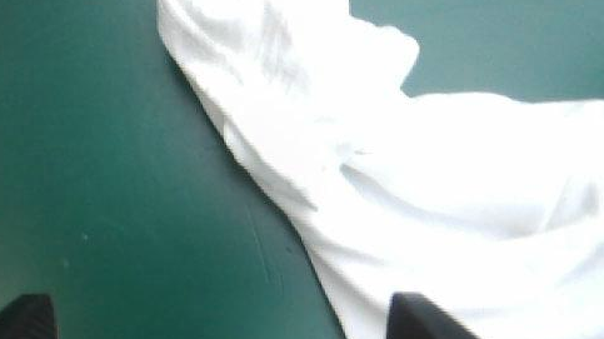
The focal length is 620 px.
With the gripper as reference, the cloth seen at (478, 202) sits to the right.
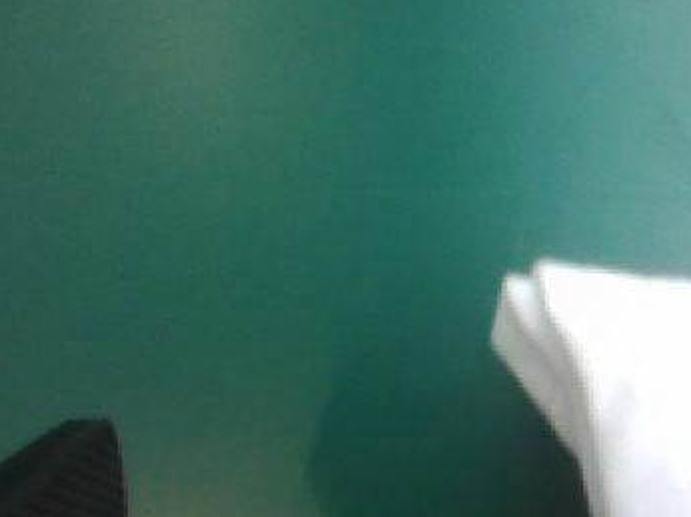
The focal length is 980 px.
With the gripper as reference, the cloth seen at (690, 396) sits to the right.
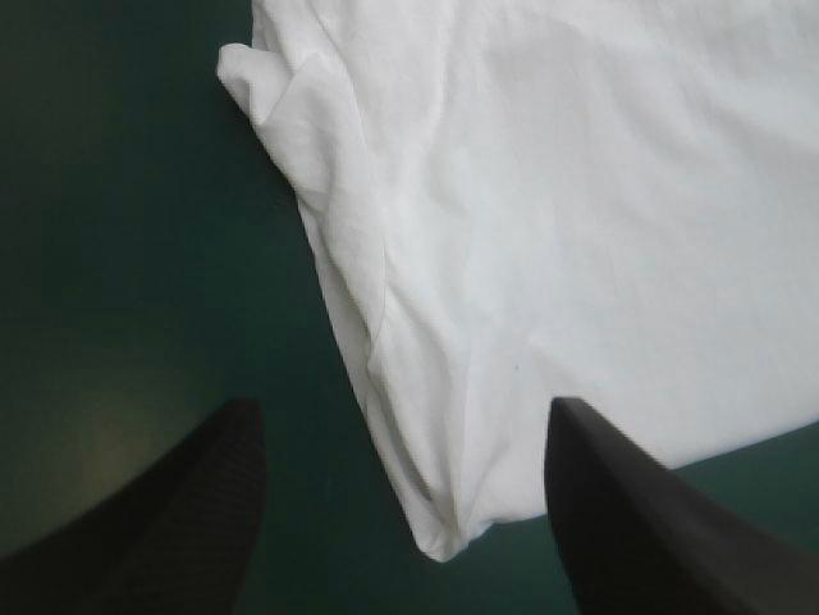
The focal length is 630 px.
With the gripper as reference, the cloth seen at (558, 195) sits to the right.
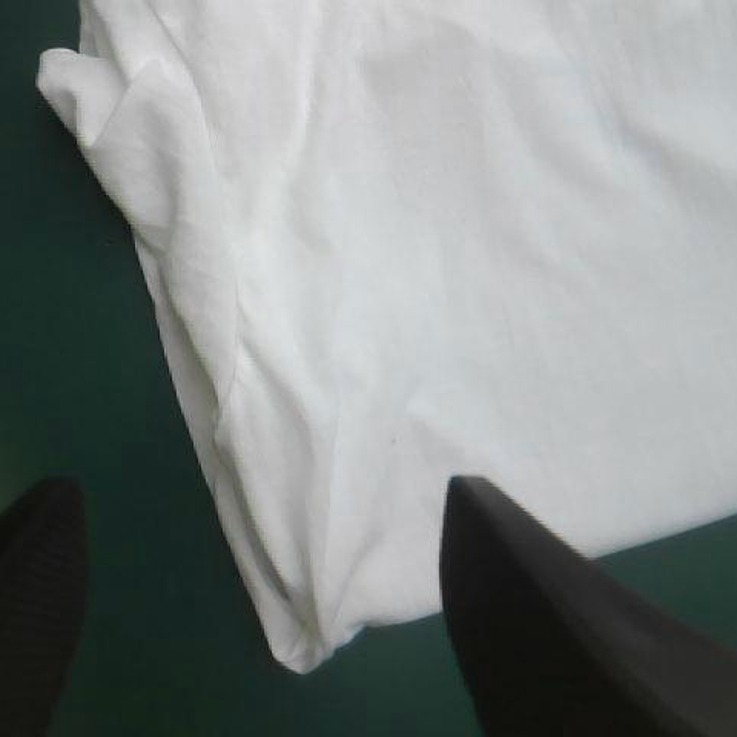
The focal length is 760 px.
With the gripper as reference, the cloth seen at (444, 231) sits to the right.
